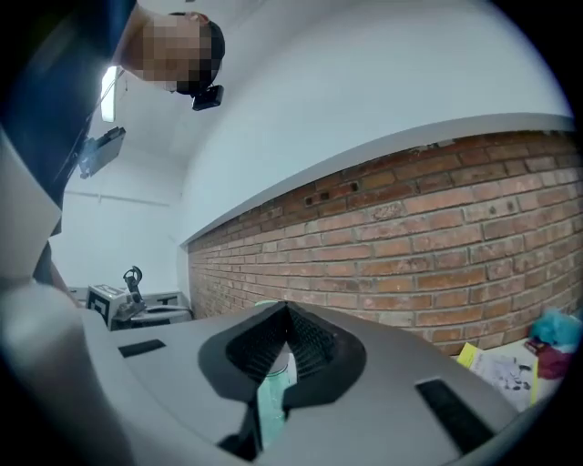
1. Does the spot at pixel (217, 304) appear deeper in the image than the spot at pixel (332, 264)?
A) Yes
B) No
A
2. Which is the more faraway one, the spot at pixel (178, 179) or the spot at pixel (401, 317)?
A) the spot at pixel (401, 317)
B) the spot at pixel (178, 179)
B
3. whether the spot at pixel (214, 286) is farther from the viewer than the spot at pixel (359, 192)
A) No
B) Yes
B
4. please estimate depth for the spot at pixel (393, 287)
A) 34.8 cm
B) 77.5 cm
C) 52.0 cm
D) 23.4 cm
A
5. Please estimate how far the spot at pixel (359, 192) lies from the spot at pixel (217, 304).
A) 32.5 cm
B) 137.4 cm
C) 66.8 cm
B
